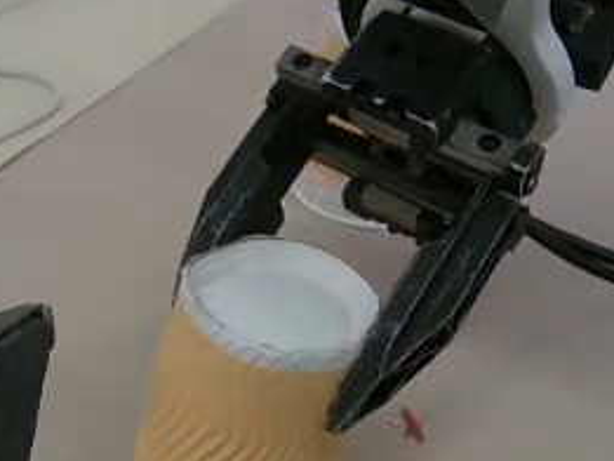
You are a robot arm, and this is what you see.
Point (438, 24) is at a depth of 26.5 centimeters.
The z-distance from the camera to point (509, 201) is 25.4 centimeters.
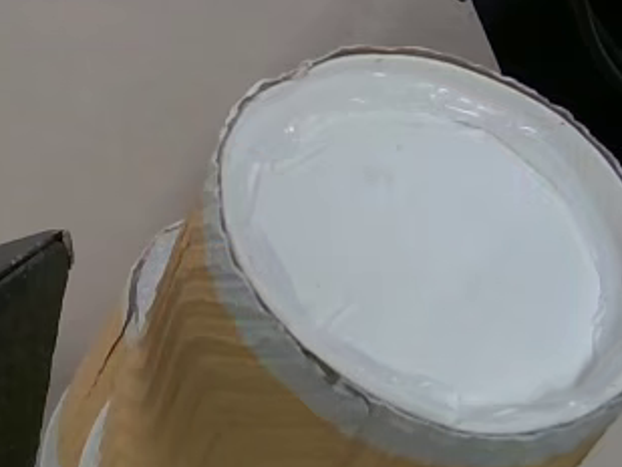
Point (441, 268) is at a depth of 8.2 centimeters.
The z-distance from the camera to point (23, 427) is 8.4 centimeters.
